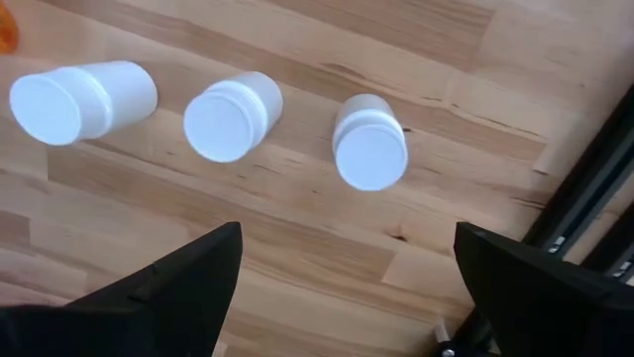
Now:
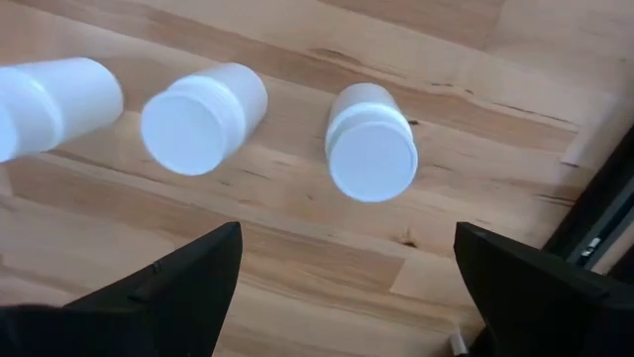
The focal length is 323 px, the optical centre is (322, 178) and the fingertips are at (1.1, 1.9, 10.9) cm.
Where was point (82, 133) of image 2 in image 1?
[123, 125]
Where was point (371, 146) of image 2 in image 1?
[371, 144]
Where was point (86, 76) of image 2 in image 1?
[132, 77]
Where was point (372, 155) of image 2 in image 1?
[371, 152]
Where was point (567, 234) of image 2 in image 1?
[538, 233]
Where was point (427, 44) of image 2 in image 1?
[420, 64]
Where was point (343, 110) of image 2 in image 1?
[347, 115]
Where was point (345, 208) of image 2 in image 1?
[345, 203]
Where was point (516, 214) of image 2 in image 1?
[495, 215]
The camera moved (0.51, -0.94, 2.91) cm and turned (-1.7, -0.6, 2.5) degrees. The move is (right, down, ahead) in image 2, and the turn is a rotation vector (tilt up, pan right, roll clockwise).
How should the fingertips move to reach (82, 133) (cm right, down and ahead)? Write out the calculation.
Match in image 1: (123, 125)
Lens distortion: small
Without the rotation = (123, 125) rotated by (1.7, 0.6, -2.5) degrees = (124, 124)
Shift in x = 124 - 82 = 42 px
Pixels from centre = 124 - 322 = -198 px
Depth = (focal length × move right - pixels from centre × move ahead) / shift = (323 × 0.51 - (-198) × 2.91) / 42 = (164.73 - (-576.18)) / 42 = 740.91 / 42 = 17.6 cm
Right of the camera ≈ -13.3 cm
Down from the camera ≈ -2.5 cm
From the fingertips = (right, down, depth) - fingertips = (-13.3, -2.5, 17.6) - (1.1, 1.9, 10.9) = (-14.4, -4.4, 6.7) cm
Would the fingertips close on that exact spot? no
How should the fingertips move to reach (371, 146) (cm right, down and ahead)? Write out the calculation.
Match in image 1: (371, 144)
Lens distortion: small
Without the rotation = (371, 144) rotated by (1.7, 0.6, -2.5) degrees = (373, 132)
Shift in y = 132 - 146 = -14 px
Pixels from centre = 132 - 178 = -46 px
Depth = (focal length × move down - pixels from centre × move ahead) / shift = (323 × (-0.94) - (-46) × 2.91) / (-14) = (-303.62 - (-133.86)) / (-14) = -169.76 / (-14) = 12.1 cm
Right of the camera = (x - centre x) × depth / focal length = (371 - 322) × 12.1 / 323 = 1.8 cm
Down from the camera = (y - centre y) × depth / focal length = (146 - 178) × 12.1 / 323 = -1.2 cm
From the fingertips = (right, down, depth) - fingertips = (1.8, -1.2, 12.1) - (1.1, 1.9, 10.9) = (0.7, -3.1, 1.2) cm
Would the fingertips close on that exact spot? no
